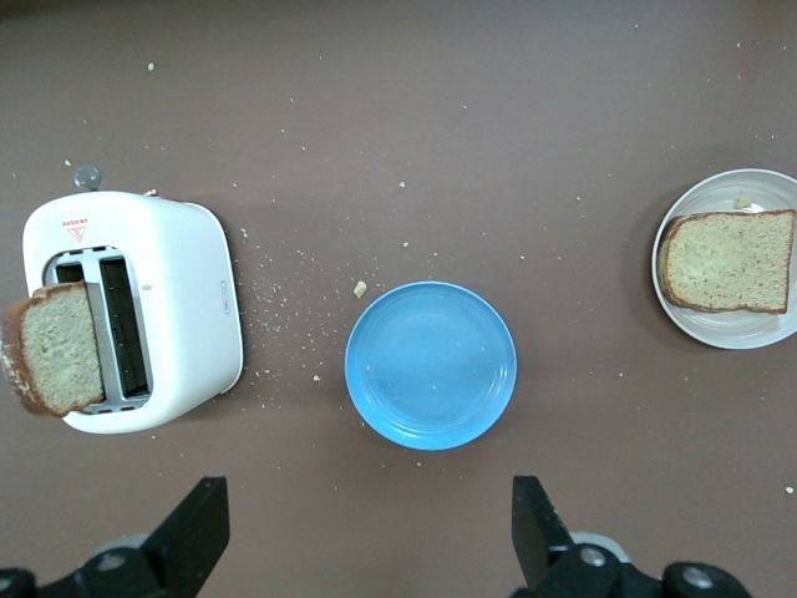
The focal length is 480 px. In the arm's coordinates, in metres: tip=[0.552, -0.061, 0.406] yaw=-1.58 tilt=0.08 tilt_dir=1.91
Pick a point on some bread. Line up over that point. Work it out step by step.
Bread: at (47, 349)
Going straight down, the gripper lands at: (419, 317)
Offset right in the image ≈ -0.289 m
Offset up in the image ≈ 0.005 m (measured in the arm's xy plane; from this camera angle, the point appears below the landing spot)
Image right, in the arm's axes = (cos(yaw), sin(yaw)) = (cos(-1.58), sin(-1.58)) = (-0.009, -1.000)
Image up, in the arm's axes = (-sin(yaw), cos(yaw)) = (1.000, -0.009)
Move = offset right · image right + offset up · image up = -0.289 · (-0.009, -1.000) + 0.005 · (1.000, -0.009) = (0.008, 0.289) m
Goal = tip + move = (0.552, -0.061) + (0.008, 0.289) = (0.560, 0.228) m
Length of the move = √(0.008² + 0.289²) = 0.289 m
Lined up to begin with (within 0.02 m)? 0.289 ≥ 0.02, so no
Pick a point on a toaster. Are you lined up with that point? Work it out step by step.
Toaster: at (151, 256)
Going straight down, the gripper lands at: (419, 317)
Offset right in the image ≈ -0.230 m
Offset up in the image ≈ 0.078 m
Image right, in the arm's axes = (cos(yaw), sin(yaw)) = (cos(-1.58), sin(-1.58)) = (-0.009, -1.000)
Image up, in the arm's axes = (-sin(yaw), cos(yaw)) = (1.000, -0.009)
Move = offset right · image right + offset up · image up = -0.230 · (-0.009, -1.000) + 0.078 · (1.000, -0.009) = (0.080, 0.229) m
Goal = tip + move = (0.552, -0.061) + (0.080, 0.229) = (0.632, 0.168) m
Length of the move = √(0.080² + 0.229²) = 0.243 m
Lined up (within 0.02 m)? 0.243 ≥ 0.02, so no
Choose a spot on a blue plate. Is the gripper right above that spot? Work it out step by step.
Blue plate: at (430, 351)
Going straight down, the gripper lands at: (419, 317)
Offset right in the image ≈ 0.012 m
Offset up in the image ≈ -0.041 m
Image right, in the arm's axes = (cos(yaw), sin(yaw)) = (cos(-1.58), sin(-1.58)) = (-0.009, -1.000)
Image up, in the arm's axes = (-sin(yaw), cos(yaw)) = (1.000, -0.009)
Move = offset right · image right + offset up · image up = 0.012 · (-0.009, -1.000) + (-0.041) · (1.000, -0.009) = (-0.041, -0.012) m
Goal = tip + move = (0.552, -0.061) + (-0.041, -0.012) = (0.511, -0.073) m
Length of the move = √((-0.041)² + (-0.012)²) = 0.043 m
Lined up (within 0.02 m)? 0.043 ≥ 0.02, so no
